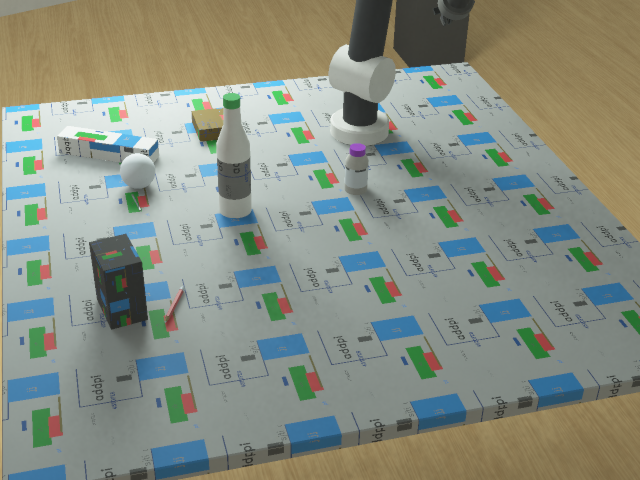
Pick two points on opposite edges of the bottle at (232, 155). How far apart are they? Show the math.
True span ~ 5.7 cm
Endpoints: (217, 156), (249, 154)
Span in pixels = sqrt((249 - 217)**2 + (156 - 154)**2) = 32 px
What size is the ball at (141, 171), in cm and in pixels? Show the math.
True span ~ 6.5 cm
Endpoints: (120, 171), (155, 171)
Span in pixels = 155 - 120 = 35 px
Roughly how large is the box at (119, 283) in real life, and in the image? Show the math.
True span ~ 14.0 cm
Endpoints: (113, 236), (125, 325)
Span in pixels = sqrt((125 - 113)**2 + (325 - 236)**2) = 90 px
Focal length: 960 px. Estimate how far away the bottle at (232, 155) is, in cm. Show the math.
Depth = focal length * true span / span in pixels = 960 * 5.7 / 32 = 171.0 cm
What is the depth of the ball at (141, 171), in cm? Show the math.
Depth = focal length * true span / span in pixels = 960 * 6.5 / 35 = 178.3 cm
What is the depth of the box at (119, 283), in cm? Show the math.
Depth = focal length * true span / span in pixels = 960 * 14.0 / 90 = 149.3 cm
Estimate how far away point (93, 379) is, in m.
1.40
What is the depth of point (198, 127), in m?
2.00
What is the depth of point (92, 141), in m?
1.91
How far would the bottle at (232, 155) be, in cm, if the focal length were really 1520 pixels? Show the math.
Depth = focal length * true span / span in pixels = 1520 * 5.7 / 32 = 270.8 cm
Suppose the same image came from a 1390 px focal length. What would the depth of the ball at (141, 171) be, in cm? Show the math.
Depth = focal length * true span / span in pixels = 1390 * 6.5 / 35 = 258.1 cm
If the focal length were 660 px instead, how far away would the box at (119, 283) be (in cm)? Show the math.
Depth = focal length * true span / span in pixels = 660 * 14.0 / 90 = 102.7 cm
